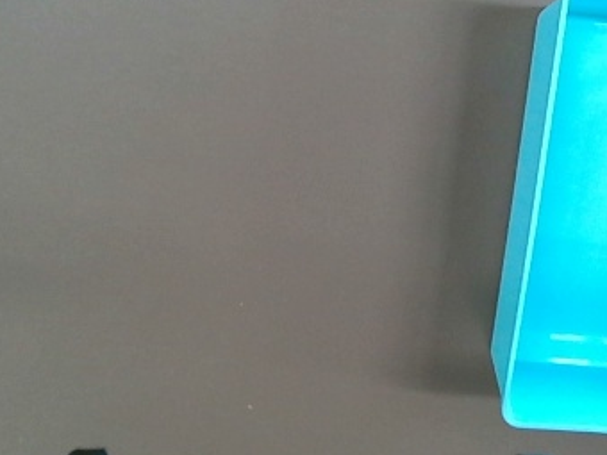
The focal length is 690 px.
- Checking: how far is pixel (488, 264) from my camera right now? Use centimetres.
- ~57.7 cm
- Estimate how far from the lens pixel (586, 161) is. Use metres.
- ~0.548 m
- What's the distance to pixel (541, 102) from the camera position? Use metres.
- ~0.465 m
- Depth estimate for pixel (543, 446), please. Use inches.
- ~24.0 in
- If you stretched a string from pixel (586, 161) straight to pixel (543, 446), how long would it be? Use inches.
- ~10.3 in
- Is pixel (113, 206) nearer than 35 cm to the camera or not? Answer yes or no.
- No
